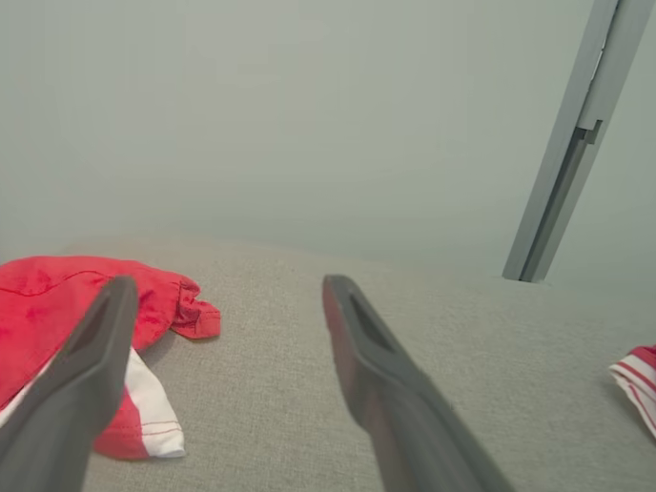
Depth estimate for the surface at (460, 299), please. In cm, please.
approximately 45.1 cm
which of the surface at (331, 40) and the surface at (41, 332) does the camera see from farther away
the surface at (331, 40)
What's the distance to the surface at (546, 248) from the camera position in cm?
approximately 82.1 cm
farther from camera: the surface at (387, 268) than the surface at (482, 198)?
no
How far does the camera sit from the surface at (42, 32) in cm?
approximately 67.3 cm
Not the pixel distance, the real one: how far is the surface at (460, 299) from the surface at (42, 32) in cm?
approximately 72.0 cm
